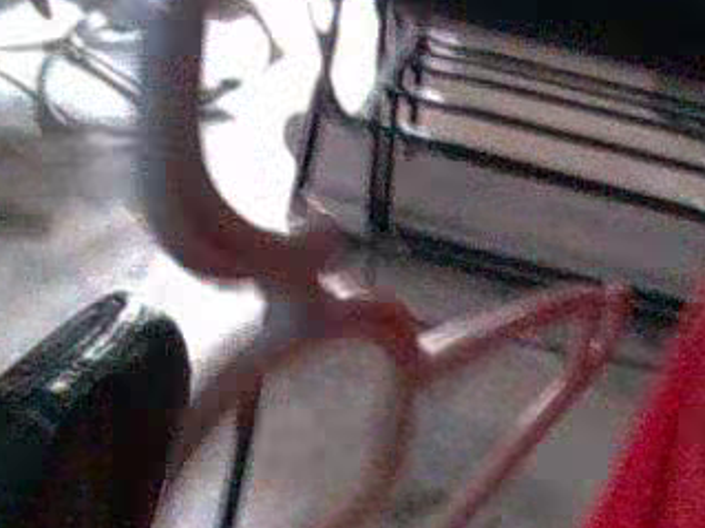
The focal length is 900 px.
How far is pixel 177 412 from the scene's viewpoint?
0.100 m

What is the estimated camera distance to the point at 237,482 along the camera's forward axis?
2.625 feet

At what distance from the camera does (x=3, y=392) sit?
0.244 ft

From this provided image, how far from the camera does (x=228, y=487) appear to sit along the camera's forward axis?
79.8 centimetres

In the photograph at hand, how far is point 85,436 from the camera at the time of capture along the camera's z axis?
75 millimetres

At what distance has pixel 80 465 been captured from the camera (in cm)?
7.4

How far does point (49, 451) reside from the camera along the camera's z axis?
0.068m

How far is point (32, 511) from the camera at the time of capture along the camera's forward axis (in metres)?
0.065

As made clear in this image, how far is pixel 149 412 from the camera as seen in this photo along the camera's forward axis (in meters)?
0.091
